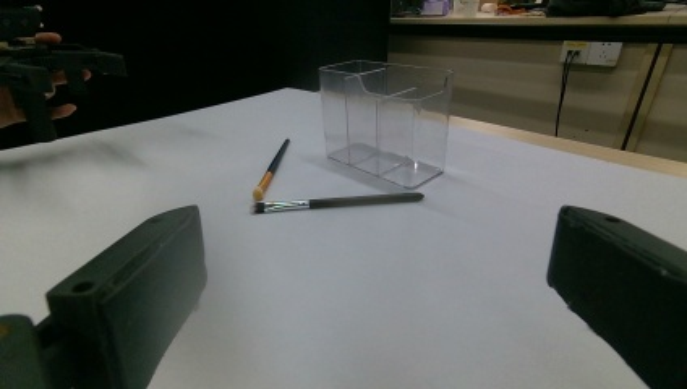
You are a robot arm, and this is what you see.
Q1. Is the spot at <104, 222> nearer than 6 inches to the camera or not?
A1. no

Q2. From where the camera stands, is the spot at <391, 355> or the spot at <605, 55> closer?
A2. the spot at <391, 355>

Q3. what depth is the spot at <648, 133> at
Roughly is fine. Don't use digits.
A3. forty-seven inches

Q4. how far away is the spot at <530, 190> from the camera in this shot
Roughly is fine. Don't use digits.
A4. twelve inches

